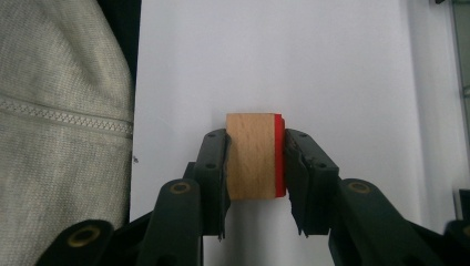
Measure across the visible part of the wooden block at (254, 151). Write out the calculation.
Real size ≈ 3.0 cm
Endpoints: (254, 114), (256, 198)
Size in pixels = √((256 − 254)² + (198 − 114)²) = 84 px
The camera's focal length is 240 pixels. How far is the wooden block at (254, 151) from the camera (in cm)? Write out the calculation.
Distance = focal length × real size / size in pixels = 240 × 3.0 / 84 = 8.6 cm
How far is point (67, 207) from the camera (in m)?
0.141
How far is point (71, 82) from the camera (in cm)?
15.0
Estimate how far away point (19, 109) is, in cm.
13.6
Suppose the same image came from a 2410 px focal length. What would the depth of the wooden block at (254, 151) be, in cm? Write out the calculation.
Distance = focal length × real size / size in pixels = 2410 × 3.0 / 84 = 86.1 cm
